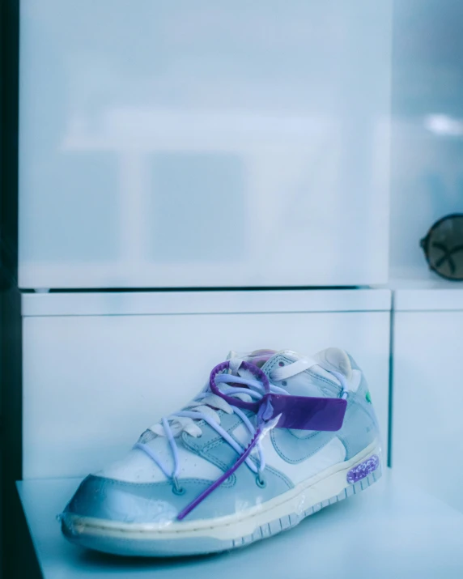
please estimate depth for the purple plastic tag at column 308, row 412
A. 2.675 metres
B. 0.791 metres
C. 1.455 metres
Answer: B.
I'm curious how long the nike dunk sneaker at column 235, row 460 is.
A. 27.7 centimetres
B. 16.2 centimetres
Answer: A.
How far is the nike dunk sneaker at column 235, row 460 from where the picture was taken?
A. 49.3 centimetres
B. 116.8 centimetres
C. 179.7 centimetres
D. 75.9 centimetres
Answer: D.
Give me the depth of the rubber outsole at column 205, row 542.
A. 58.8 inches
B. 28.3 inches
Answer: B.
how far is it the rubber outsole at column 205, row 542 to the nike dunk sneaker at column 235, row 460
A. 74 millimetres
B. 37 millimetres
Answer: A.
